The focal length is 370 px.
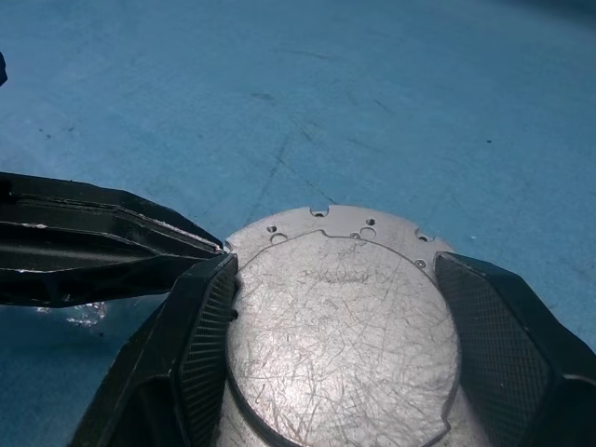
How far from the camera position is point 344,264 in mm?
102

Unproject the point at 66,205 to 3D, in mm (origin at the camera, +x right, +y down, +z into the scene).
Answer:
(-61, -5, 97)

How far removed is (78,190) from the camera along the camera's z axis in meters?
0.102

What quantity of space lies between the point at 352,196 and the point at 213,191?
0.218 ft

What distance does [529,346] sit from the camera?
0.064 metres

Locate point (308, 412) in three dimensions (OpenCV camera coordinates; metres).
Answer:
(0.003, 0.040, 0.078)

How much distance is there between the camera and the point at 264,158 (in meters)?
0.189

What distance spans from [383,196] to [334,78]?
10.5 centimetres

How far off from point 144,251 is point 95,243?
0.012 meters

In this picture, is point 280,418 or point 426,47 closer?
point 280,418

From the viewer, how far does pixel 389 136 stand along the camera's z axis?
207 millimetres

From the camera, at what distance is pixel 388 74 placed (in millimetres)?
248

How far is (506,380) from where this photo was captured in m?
0.070

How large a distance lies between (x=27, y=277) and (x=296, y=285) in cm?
6.6

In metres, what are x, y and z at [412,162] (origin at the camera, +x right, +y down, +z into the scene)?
(0.063, -0.033, 0.195)

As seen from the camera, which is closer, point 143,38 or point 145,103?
point 145,103

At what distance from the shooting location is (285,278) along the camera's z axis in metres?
0.101

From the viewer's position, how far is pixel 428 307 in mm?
94

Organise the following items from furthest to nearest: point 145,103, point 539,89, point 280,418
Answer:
1. point 539,89
2. point 145,103
3. point 280,418

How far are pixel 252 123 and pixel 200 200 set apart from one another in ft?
0.205

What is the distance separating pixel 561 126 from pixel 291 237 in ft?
0.687

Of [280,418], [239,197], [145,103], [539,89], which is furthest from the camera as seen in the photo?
[539,89]

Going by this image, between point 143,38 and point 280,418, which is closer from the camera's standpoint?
point 280,418
